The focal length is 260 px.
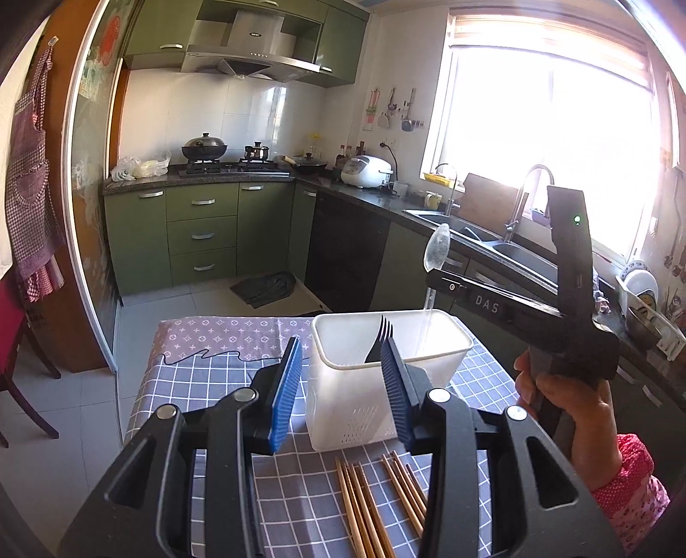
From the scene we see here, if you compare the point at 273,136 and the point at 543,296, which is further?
the point at 273,136

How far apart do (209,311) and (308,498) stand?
1555 mm

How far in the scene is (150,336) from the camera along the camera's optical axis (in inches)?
47.28

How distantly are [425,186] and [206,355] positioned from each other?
159.8 centimetres

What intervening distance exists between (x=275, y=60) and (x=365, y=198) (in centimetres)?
114.1

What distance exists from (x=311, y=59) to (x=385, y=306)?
1829 mm

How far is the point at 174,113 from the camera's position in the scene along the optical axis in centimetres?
135.2

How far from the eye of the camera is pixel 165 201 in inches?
48.69

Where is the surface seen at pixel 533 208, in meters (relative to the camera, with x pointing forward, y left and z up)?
(1.088, -1.020, 0.385)

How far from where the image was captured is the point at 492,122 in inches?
46.18

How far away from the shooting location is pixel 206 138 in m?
1.368

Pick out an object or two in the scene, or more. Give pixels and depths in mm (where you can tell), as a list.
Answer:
- white utensil basket (428, 338): 273 mm
- black fork (380, 338)
- chopsticks (368, 506): 198 mm

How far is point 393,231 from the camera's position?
44.12 inches

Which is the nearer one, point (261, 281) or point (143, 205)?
point (143, 205)

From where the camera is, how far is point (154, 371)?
292mm

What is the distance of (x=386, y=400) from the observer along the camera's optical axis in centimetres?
21.9

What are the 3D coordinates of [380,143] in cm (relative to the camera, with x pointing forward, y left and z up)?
(175.0, -29.7, 102.0)

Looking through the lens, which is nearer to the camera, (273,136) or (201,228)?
(201,228)
